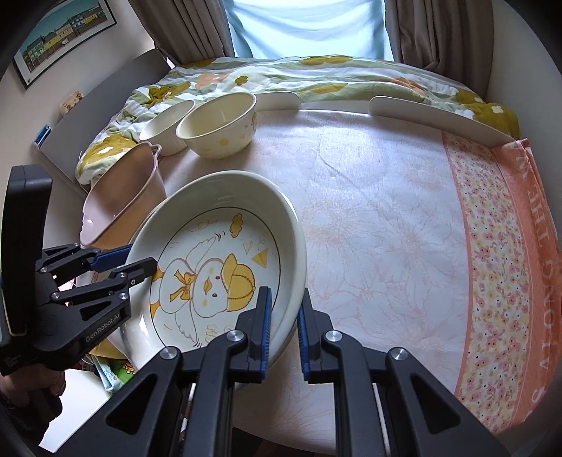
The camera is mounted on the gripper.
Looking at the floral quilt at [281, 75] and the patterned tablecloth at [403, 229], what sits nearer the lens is the patterned tablecloth.
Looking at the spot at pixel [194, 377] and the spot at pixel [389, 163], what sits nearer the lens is the spot at pixel [194, 377].
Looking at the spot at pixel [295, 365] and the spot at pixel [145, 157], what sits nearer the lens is the spot at pixel [295, 365].
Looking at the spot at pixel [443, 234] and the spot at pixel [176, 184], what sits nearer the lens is the spot at pixel [443, 234].
